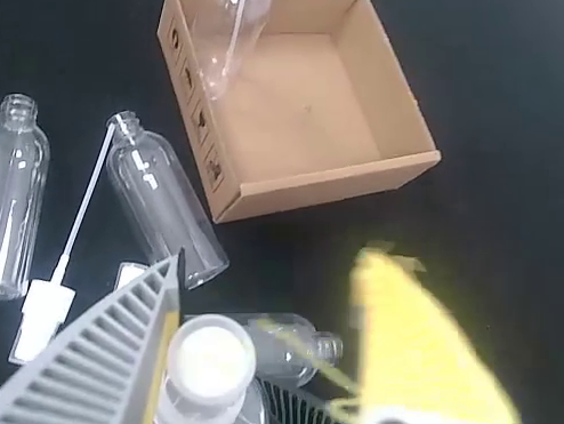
Question: Where along the depth axis is the point at [260, 273], counting from the camera? I need it in cm.
Answer: Approx. 34.2 centimeters

Question: What's the as-the-crow-flies distance from the point at [388, 114] to the point at [56, 392]? I need it in cm.
Answer: Approx. 36.3 centimeters

Question: Can you tell me whether the point at [80, 92] or the point at [56, 392] is closer to the camera?
Answer: The point at [56, 392]

Question: Need depth of the point at [454, 14] from the camera. I need it in cm.
Answer: Approx. 54.2 centimeters

Question: At what distance from the camera does the point at [409, 50] appear? I need it in cm.
Answer: Approx. 49.2 centimeters

Question: Check: the point at [520, 89] nearer than 28 centimeters to camera? Answer yes or no.
Answer: No

Question: If I'm looking through this camera, how far away is the point at [388, 114]? I need it in cm.
Answer: Approx. 41.0 centimeters

